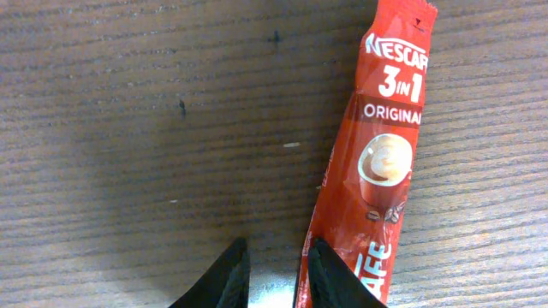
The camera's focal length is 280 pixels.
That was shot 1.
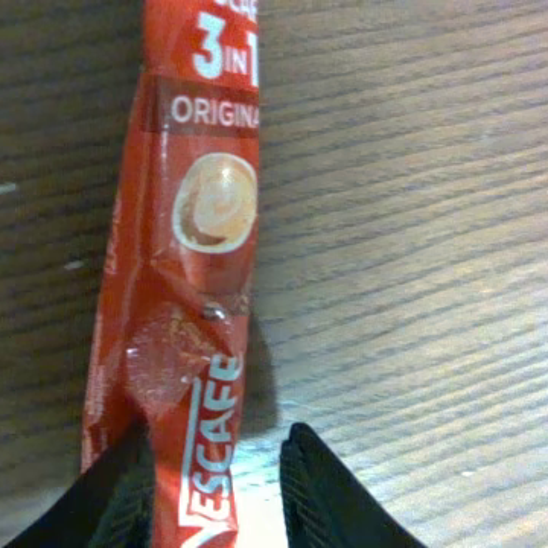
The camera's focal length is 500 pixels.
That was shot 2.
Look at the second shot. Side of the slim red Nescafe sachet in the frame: left.
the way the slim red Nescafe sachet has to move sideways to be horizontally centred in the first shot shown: left.
